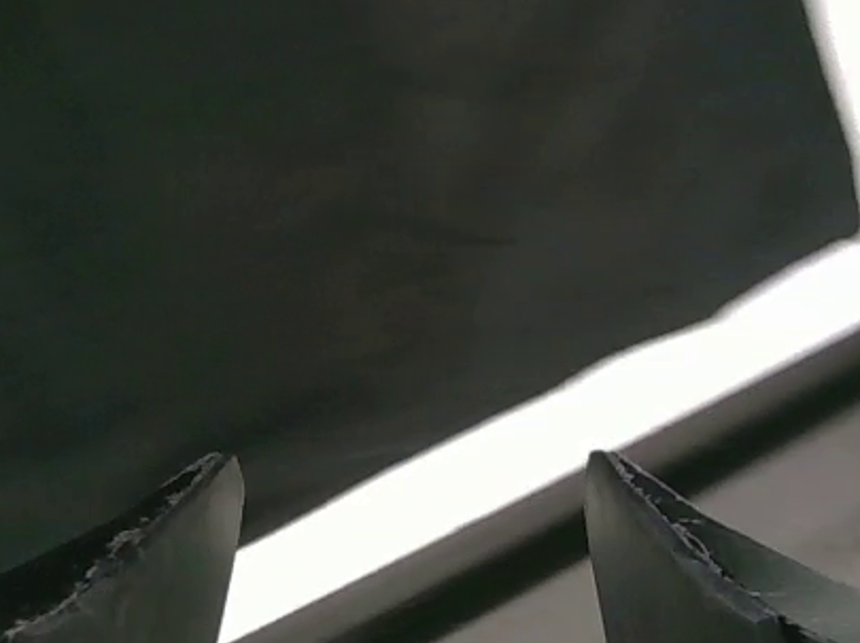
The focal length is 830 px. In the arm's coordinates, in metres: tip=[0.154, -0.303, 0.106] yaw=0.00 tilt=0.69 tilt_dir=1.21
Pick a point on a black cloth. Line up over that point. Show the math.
Black cloth: pixel (141, 166)
Where the gripper would land: (313, 363)
Gap right in the picture: about -0.042 m
Gap up in the picture: about 0.054 m
Picture right, in the arm's axes = (cos(yaw), sin(yaw)) = (cos(0.00), sin(0.00)) = (1.000, 0.000)
Picture up, in the arm's axes = (-sin(yaw), cos(yaw)) = (0.000, 1.000)
Move = gap right * picture right + gap up * picture up = -0.042 * (1.000, 0.000) + 0.054 * (0.000, 1.000) = (-0.042, 0.054) m
Target = tip + move = (0.154, -0.303) + (-0.042, 0.054) = (0.112, -0.249) m
Length of the move = sqrt((-0.042)^2 + 0.054^2) = 0.068 m
Lined up to begin with (within 0.02 m)? 0.068 >= 0.02, so no
